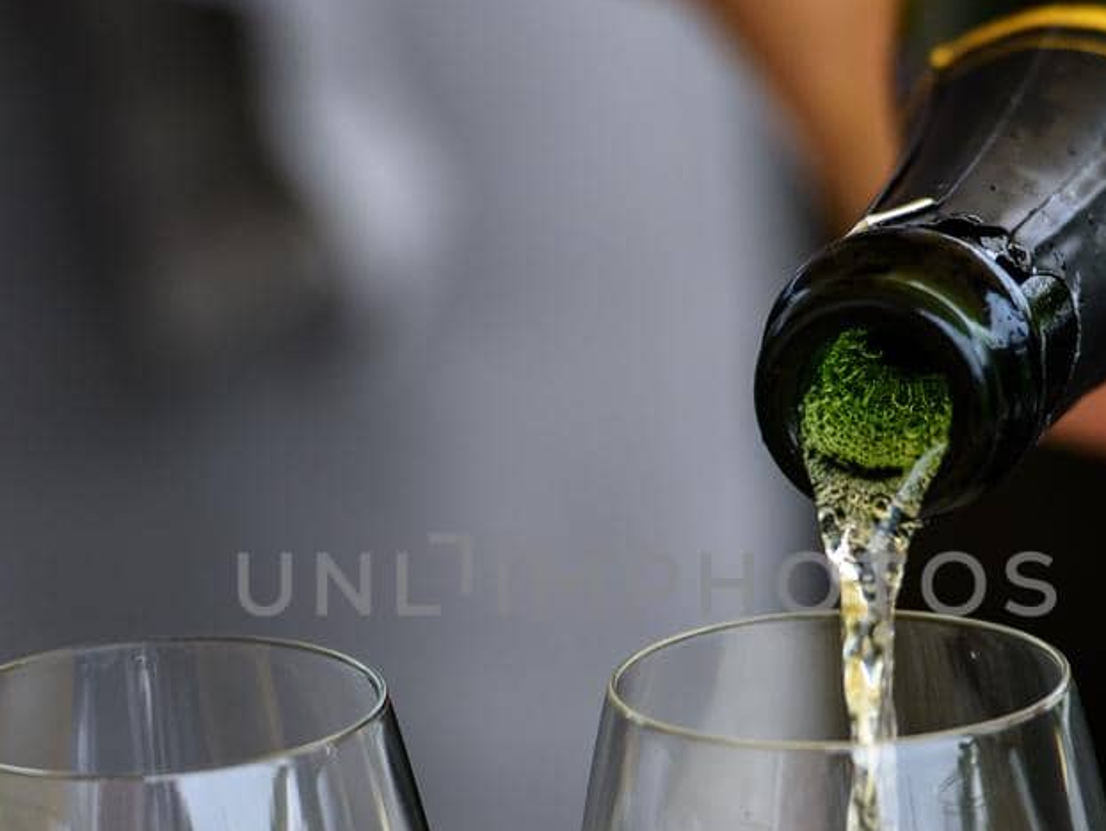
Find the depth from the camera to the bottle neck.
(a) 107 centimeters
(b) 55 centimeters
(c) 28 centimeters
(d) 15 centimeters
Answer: (b) 55 centimeters
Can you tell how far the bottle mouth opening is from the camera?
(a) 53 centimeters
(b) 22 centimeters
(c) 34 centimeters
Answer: (a) 53 centimeters
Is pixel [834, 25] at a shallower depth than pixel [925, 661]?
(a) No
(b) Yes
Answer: (a) No
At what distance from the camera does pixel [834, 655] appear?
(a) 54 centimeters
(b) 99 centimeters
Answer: (a) 54 centimeters
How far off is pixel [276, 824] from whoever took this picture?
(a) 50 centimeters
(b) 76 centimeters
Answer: (a) 50 centimeters
